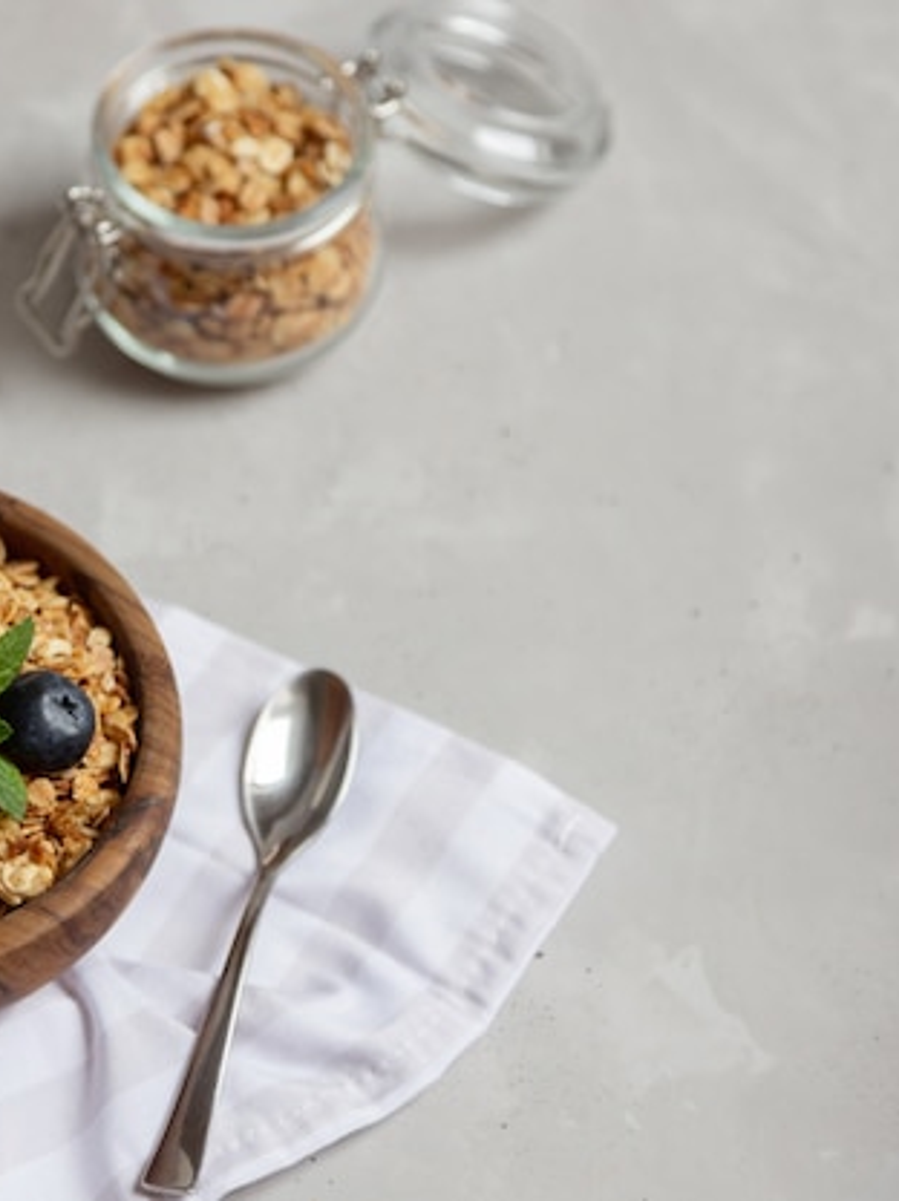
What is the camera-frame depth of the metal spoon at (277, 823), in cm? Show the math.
Opposite edges: (320, 667), (187, 1194)
Actual span across the line of sight ~ 12.4 cm
Span in pixels = sqrt((320 - 187)**2 + (1194 - 667)**2) = 544 px
Focal length ~ 3320 px
Distance from the camera = focal length * actual span / span in pixels = 3320 * 12.4 / 544 = 75.7 cm
